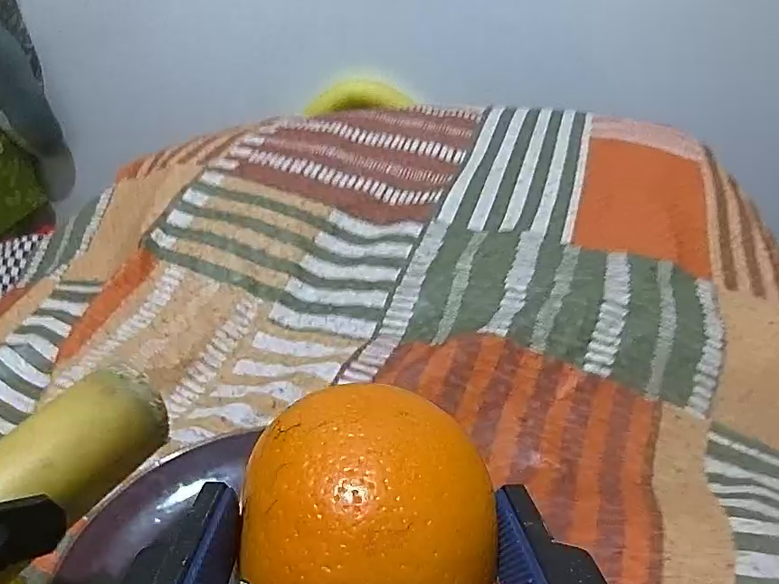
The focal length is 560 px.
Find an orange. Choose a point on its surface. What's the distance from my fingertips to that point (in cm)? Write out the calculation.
Where the fingertips would meet: at (363, 516), depth ~ 12.9 cm
Orange: at (367, 539), depth ~ 9.4 cm
Ahead = object depth - fingertip depth = 9.4 - 12.9 = -3.5 cm
Right of the fingertips ~ 0.0 cm
Down from the fingertips ~ -0.6 cm
Distance = sqrt(ahead**2 + right**2 + down**2) = sqrt((-3.5)**2 + 0.0**2 + (-0.6)**2) = 3.6 cm
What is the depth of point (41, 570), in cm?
22.6
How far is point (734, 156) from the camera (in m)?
0.97
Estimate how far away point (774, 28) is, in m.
0.76
